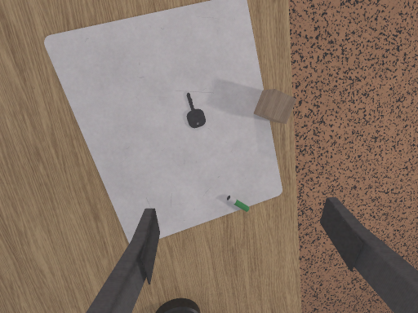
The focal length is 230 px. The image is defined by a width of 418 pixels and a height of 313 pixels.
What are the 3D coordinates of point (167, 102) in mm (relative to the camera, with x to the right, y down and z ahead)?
(-62, -81, 340)

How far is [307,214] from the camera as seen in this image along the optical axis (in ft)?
4.057

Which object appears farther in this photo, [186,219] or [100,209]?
[186,219]

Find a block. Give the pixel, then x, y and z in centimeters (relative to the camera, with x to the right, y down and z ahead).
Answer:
(274, 106), at (9.7, -7.4, 33.5)

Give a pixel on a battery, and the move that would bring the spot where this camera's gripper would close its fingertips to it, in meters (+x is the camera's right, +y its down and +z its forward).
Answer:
[237,203], offset (0.033, 0.048, 0.266)

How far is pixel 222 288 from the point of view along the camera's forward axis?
0.440m

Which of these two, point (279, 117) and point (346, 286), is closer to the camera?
point (279, 117)

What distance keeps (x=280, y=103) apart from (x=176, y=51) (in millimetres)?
170

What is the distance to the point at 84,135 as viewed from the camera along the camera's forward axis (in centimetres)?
32.6

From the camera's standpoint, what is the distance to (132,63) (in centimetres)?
31.8

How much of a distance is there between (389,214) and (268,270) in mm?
1340

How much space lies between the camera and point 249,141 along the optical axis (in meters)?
0.382

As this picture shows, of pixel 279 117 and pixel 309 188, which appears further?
pixel 309 188

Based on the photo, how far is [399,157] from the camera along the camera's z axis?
128.5cm

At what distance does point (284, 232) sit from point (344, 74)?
994 millimetres

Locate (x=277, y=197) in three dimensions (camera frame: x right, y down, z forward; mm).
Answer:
(126, 76, 421)

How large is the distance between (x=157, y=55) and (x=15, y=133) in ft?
0.723

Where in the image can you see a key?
(195,115)

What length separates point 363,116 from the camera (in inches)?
46.23

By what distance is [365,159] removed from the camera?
1237mm
